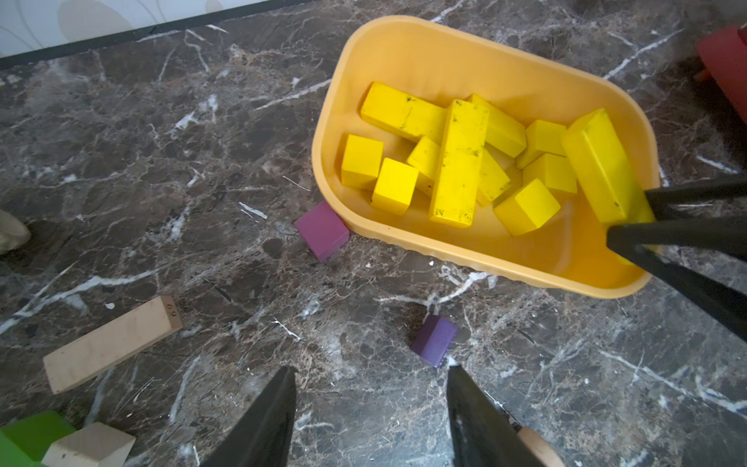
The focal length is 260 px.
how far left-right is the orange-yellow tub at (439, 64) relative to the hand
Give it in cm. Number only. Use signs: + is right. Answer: 5.9
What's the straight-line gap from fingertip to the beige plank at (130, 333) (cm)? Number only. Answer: 18.3
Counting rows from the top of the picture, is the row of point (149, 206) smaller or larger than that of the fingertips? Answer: smaller
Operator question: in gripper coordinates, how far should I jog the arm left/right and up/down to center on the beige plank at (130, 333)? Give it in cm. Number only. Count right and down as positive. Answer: -16.3, 5.0
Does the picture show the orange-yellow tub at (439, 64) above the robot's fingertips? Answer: yes
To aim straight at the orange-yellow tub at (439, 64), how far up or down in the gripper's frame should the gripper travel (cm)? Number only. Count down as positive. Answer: -10.7
